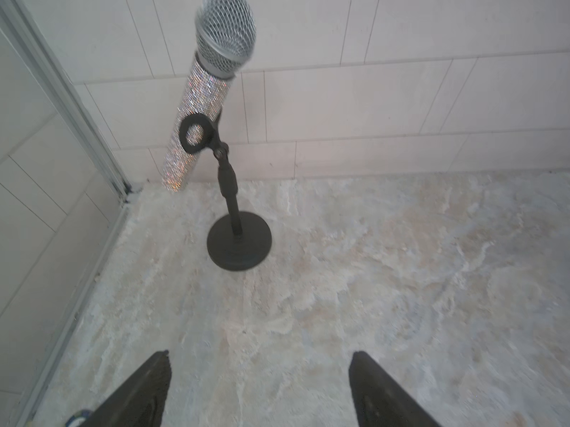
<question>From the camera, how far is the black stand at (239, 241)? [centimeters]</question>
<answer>39.5cm</answer>
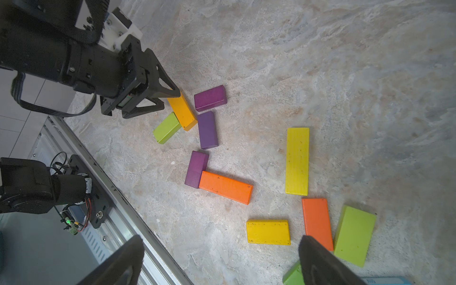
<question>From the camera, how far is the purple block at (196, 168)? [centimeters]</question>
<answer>29.0cm</answer>
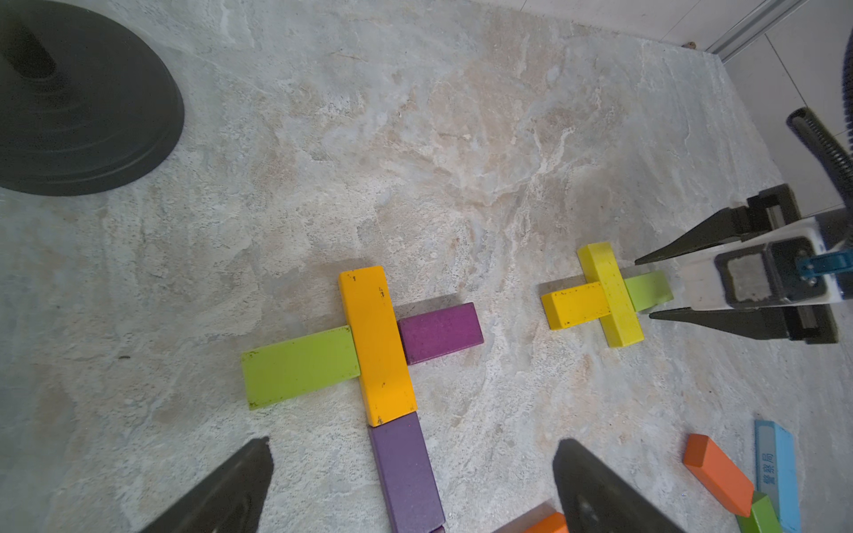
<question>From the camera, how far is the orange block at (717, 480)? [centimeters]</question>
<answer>24.6cm</answer>
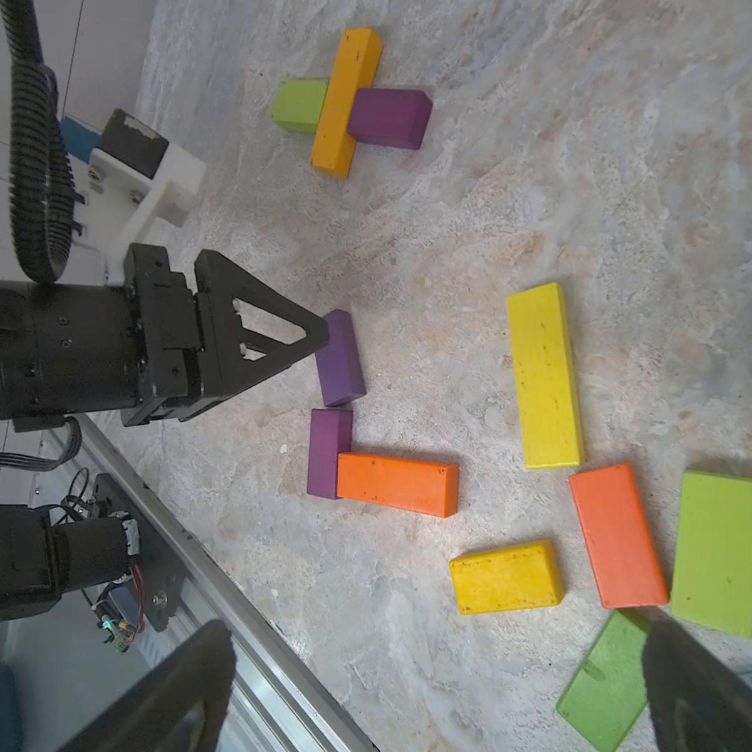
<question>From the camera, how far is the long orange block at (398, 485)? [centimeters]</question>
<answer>27.2cm</answer>
